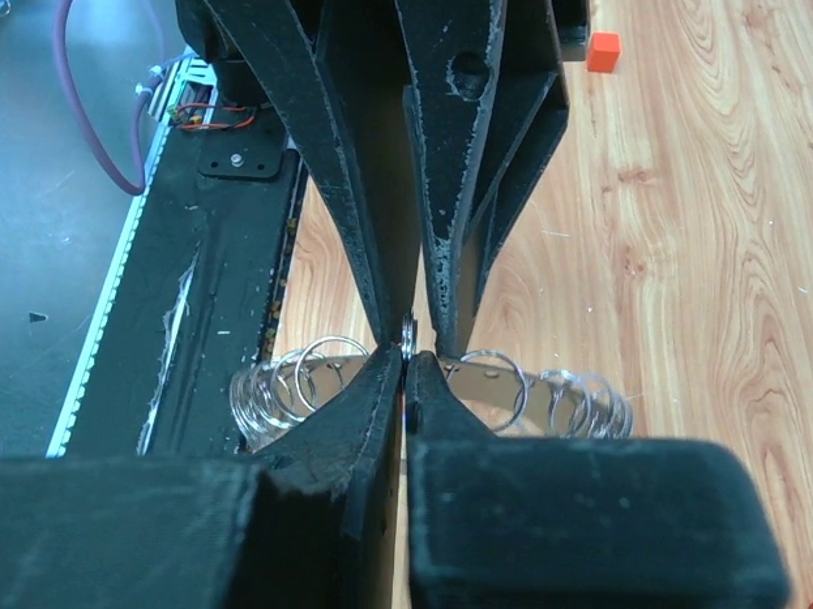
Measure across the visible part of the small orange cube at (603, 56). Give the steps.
Actual span ≈ 3.7 cm
Endpoints: (601, 72), (607, 31)
Apparent span = √((607 − 601)² + (72 − 31)²) = 41 px
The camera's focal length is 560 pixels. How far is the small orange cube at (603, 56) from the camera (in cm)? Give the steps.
Depth = focal length × actual span ÷ apparent span = 560 × 3.7 ÷ 41 = 50.5 cm
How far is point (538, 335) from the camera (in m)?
0.422
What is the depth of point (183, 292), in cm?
42.8
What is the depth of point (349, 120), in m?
0.122
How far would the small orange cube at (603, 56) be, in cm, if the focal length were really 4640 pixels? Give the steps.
Depth = focal length × actual span ÷ apparent span = 4640 × 3.7 ÷ 41 = 418.7 cm
